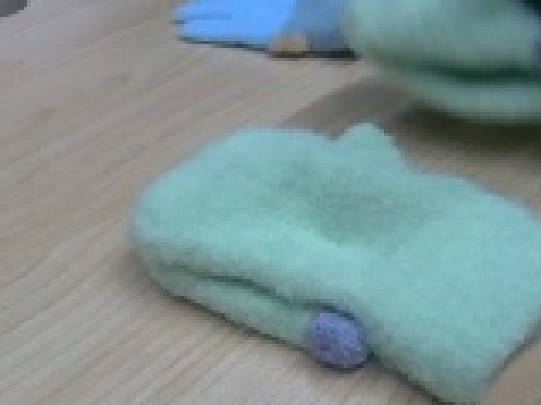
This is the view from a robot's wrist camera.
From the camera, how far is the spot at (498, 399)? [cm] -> 17.0 cm.
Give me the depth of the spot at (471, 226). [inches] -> 7.6 in.
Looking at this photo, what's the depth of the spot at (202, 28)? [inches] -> 14.9 in.
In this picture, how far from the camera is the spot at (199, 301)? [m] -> 0.199 m.
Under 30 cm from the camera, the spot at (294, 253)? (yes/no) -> Yes.
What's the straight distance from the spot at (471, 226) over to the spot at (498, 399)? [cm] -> 4.5 cm.
